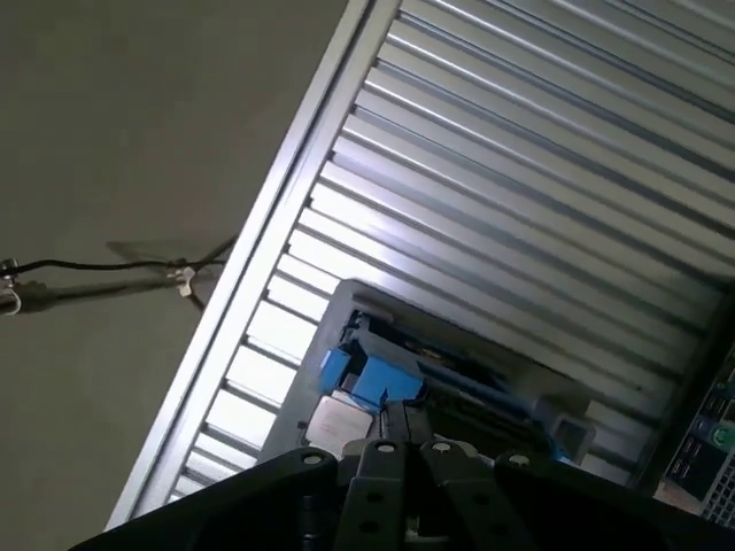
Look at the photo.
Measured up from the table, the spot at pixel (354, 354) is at 0.148 m.
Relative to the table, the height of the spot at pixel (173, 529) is 0.278 m.
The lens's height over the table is 0.355 m.
